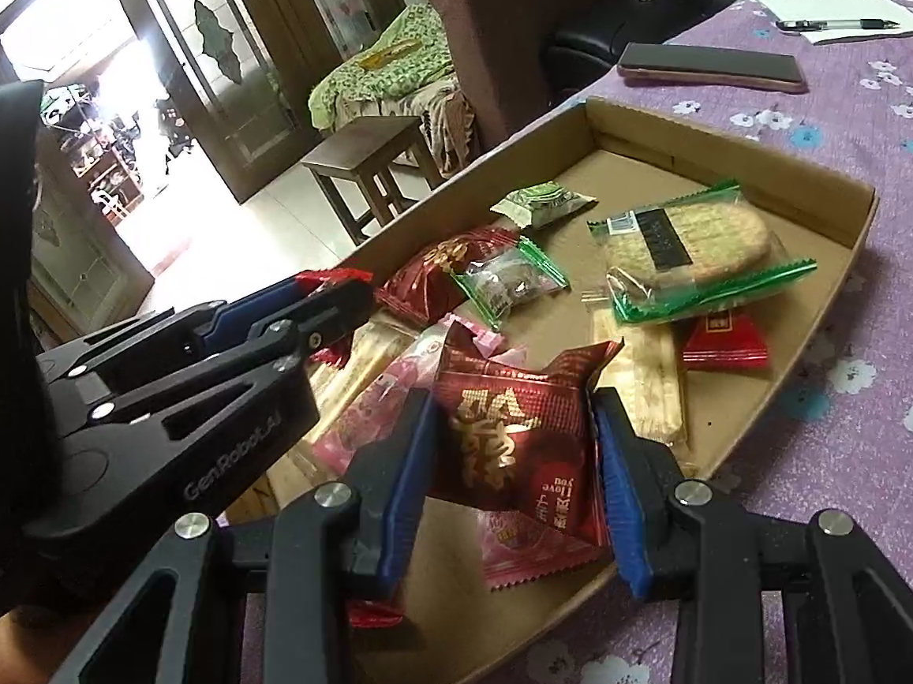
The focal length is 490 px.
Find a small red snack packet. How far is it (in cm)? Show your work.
Location: (421, 293)
Edge pixels: (398, 315), (496, 228)
Apparent span = √((496 − 398)² + (315 − 228)²) = 131 px
True span ≈ 7.1 cm
Distance from the camera = focal length × true span / apparent span = 490 × 7.1 / 131 = 26.6 cm
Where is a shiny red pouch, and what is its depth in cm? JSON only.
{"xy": [518, 442], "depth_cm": 10.8}
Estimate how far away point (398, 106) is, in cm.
174.5
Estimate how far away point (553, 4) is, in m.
1.270
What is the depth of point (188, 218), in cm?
278.4
